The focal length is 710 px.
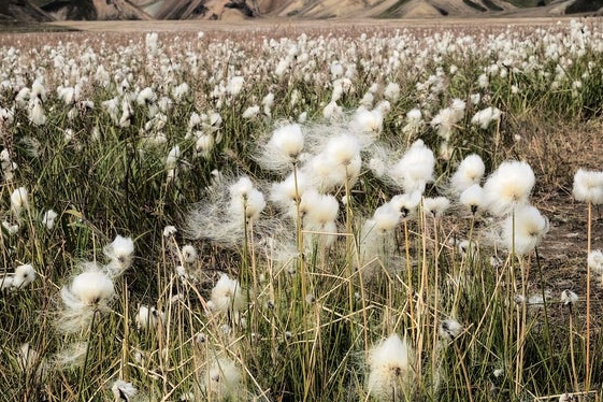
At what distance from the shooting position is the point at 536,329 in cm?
291

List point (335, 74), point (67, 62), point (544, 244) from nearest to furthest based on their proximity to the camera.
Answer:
point (544, 244) → point (335, 74) → point (67, 62)

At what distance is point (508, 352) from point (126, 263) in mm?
1402

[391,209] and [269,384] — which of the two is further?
[391,209]

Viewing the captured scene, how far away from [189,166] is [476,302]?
241 cm

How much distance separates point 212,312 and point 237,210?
49 cm

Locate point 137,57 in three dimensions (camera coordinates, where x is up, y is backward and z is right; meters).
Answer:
(2.24, -10.88, -2.56)

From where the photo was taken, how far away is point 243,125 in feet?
20.0

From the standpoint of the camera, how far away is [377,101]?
655 cm

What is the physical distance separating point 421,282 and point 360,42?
36.1ft

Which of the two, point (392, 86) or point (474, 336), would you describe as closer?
point (474, 336)

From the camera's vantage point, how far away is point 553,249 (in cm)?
444

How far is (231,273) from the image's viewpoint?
11.9 feet

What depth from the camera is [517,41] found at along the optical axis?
1197cm

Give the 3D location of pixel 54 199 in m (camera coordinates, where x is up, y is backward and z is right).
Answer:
(0.01, -4.19, -1.48)

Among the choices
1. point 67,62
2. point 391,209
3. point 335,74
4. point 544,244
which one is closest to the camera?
point 391,209

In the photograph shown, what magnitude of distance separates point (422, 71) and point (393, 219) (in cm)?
586

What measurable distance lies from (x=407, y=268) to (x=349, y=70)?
5848mm

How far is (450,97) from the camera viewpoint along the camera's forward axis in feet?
25.7

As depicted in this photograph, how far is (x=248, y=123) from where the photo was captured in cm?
616

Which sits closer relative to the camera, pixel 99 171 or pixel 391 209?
pixel 391 209

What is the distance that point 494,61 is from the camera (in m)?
10.3

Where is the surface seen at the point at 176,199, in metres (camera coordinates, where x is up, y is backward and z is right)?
(0.01, -4.64, -0.82)
